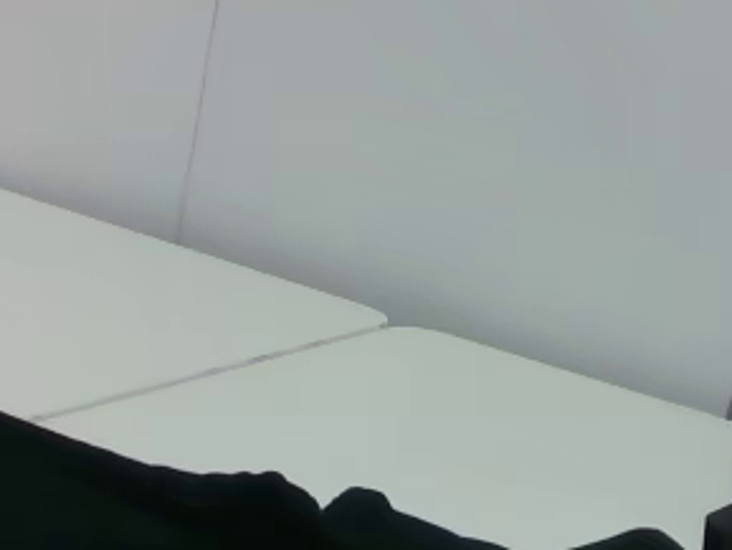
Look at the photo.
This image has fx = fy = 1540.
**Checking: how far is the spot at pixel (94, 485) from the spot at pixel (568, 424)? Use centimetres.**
30.0 cm

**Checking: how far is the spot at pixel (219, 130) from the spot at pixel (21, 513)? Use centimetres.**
49.6 cm

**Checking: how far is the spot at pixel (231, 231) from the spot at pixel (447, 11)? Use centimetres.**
19.5 cm

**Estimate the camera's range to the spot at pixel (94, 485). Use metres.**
0.540 m

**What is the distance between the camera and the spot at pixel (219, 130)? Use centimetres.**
97.1 cm

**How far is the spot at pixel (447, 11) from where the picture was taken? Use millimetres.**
903 mm

